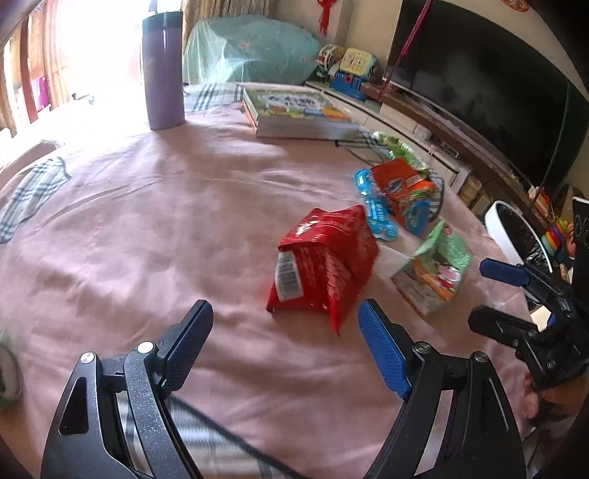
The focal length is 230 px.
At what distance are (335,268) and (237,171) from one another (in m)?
0.161

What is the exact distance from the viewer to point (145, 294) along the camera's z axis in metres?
0.136

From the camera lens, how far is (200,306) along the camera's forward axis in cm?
10.2

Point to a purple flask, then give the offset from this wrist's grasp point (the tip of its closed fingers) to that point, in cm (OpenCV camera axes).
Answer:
[164, 70], offset (-17.1, -28.1, 9.1)

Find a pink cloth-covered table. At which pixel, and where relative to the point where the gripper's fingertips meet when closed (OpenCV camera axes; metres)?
(147,228), offset (-0.117, -0.046, 0.040)

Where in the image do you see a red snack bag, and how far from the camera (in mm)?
[324, 258], 127 mm

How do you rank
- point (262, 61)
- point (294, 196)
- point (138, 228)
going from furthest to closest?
1. point (262, 61)
2. point (294, 196)
3. point (138, 228)

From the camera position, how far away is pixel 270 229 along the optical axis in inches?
7.42

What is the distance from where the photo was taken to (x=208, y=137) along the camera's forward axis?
273 mm

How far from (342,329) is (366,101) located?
1.444 metres

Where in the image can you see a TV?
(479, 74)

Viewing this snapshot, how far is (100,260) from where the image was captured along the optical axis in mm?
144

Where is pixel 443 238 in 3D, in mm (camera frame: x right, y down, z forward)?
(147, -4, 170)

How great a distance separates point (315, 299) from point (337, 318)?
2.1 cm

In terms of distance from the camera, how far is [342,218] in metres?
0.139

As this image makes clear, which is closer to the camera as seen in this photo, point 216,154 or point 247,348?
point 247,348

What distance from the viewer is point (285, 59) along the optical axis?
117.6 centimetres

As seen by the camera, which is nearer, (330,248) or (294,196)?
(330,248)

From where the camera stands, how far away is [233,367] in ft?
0.389

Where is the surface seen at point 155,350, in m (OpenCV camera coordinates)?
(-0.048, 0.041, 0.068)

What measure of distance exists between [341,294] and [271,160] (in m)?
0.186
